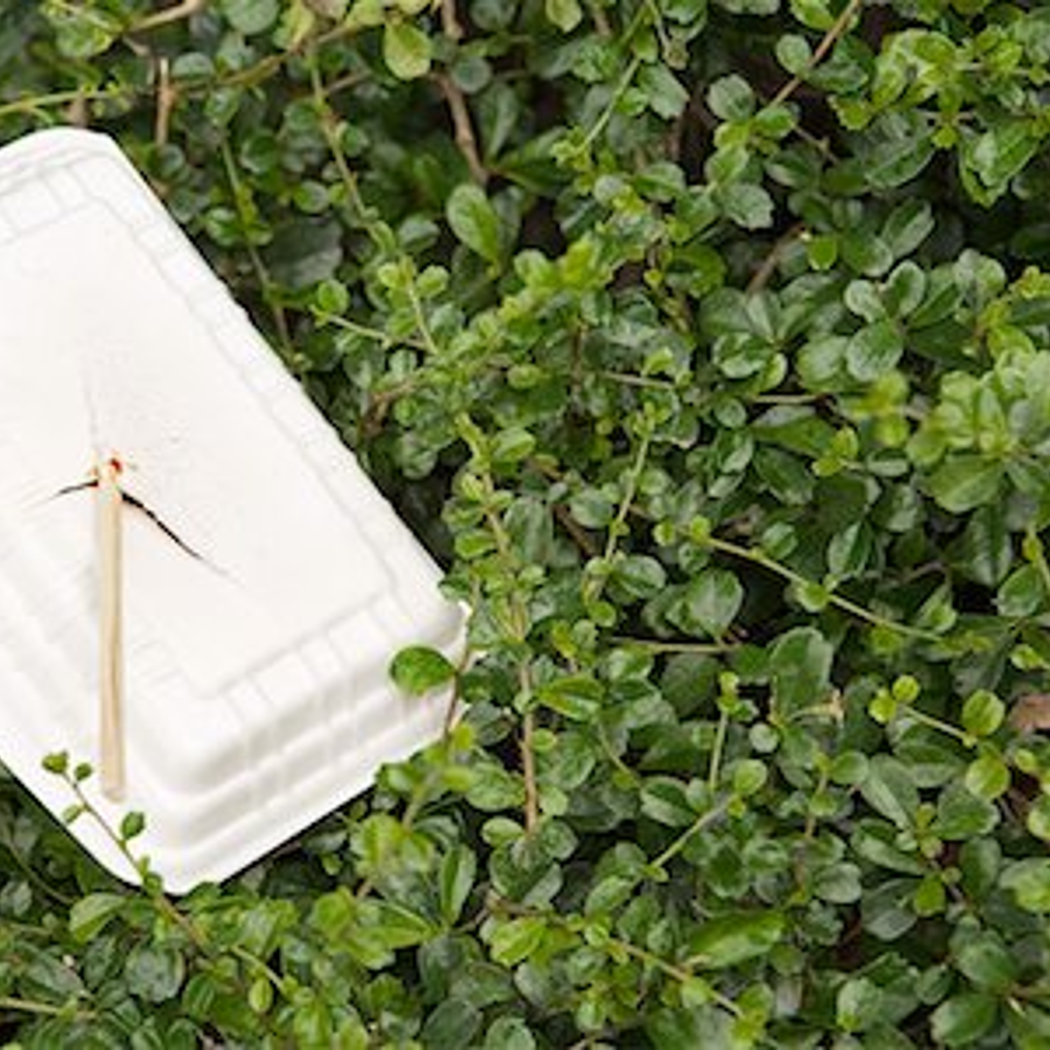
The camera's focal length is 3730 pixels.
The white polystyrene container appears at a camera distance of ninety-one centimetres.
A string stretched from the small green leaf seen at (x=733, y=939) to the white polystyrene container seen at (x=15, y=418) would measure twenty-one centimetres.
